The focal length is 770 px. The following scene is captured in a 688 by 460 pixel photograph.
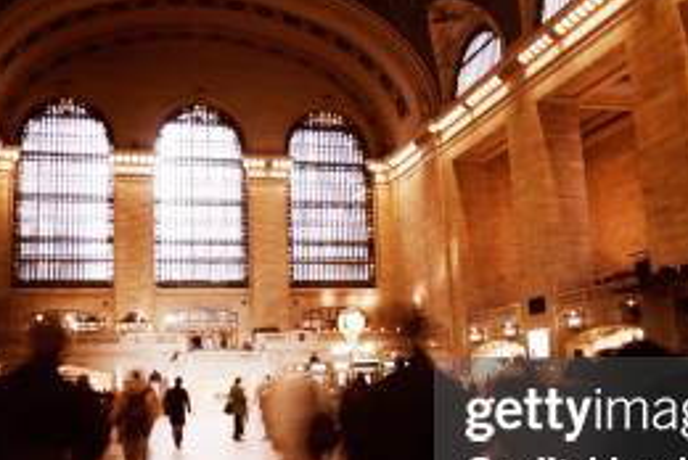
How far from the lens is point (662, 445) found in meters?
2.68

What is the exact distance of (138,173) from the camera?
32.5m

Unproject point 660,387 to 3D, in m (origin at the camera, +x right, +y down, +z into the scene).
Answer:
(1.06, 0.54, 2.69)

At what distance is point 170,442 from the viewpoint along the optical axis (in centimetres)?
1474

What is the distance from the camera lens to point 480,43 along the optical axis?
27.6 meters

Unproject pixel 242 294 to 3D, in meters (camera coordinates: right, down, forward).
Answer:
(-4.52, 2.84, 33.21)

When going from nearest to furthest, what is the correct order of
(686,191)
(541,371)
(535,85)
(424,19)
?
(541,371)
(686,191)
(535,85)
(424,19)

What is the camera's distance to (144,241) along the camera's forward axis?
1262 inches

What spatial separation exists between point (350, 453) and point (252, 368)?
2569cm

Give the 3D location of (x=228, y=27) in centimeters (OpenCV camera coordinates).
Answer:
(-495, -850, 3254)

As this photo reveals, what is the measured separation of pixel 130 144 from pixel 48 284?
686 cm

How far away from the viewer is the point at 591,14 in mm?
19736

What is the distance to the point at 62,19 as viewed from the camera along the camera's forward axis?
29239mm

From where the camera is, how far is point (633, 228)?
90.5 ft

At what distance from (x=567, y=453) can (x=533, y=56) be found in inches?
797

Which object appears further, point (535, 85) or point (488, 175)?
point (488, 175)

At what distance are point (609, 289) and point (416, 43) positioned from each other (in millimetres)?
13789

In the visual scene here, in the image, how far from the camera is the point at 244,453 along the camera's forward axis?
12.3 m

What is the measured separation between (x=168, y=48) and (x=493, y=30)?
14710 millimetres

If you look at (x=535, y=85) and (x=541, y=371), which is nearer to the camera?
(x=541, y=371)

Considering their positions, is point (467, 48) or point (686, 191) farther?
point (467, 48)

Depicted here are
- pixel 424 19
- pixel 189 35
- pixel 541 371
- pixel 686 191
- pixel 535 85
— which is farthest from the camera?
pixel 189 35

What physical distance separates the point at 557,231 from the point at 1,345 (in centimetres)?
2070
